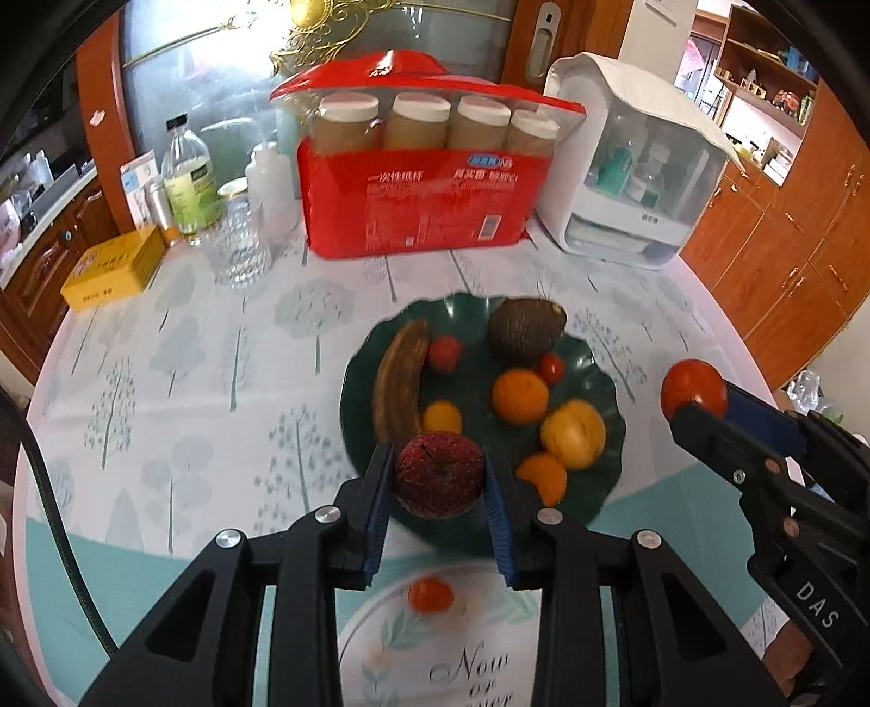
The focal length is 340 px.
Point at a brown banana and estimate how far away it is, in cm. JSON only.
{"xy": [397, 381], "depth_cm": 24.7}
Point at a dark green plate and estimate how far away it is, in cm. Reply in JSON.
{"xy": [460, 315], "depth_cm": 31.9}
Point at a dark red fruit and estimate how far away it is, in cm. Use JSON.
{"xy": [439, 467], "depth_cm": 10.4}
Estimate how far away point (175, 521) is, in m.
0.190
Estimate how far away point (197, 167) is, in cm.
29.7
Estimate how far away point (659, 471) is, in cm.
26.7
